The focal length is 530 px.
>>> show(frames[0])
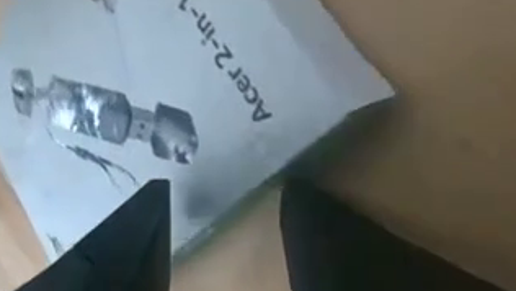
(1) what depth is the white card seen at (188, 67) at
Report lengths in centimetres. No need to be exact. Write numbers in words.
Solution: Ten centimetres.
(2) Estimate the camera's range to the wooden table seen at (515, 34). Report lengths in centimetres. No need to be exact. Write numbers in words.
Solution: Seven centimetres.
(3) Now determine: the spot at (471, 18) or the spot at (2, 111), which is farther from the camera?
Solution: The spot at (2, 111).
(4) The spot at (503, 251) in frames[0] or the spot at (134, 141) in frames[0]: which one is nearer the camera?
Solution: The spot at (503, 251) in frames[0].
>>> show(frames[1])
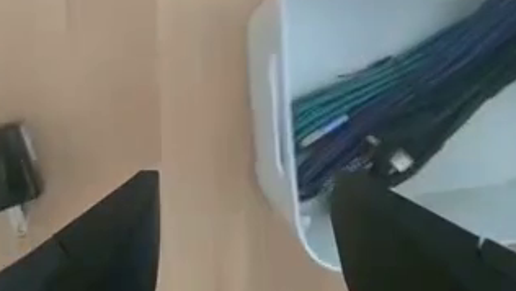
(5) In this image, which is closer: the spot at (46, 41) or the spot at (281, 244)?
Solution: The spot at (46, 41).
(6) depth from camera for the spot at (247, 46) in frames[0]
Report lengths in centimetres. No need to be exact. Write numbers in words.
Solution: Nine centimetres.
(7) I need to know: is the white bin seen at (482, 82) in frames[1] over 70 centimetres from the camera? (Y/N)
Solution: N.
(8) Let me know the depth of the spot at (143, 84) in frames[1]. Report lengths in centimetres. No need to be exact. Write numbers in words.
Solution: Twenty-eight centimetres.
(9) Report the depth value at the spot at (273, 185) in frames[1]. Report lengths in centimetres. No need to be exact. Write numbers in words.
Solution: Twenty-six centimetres.
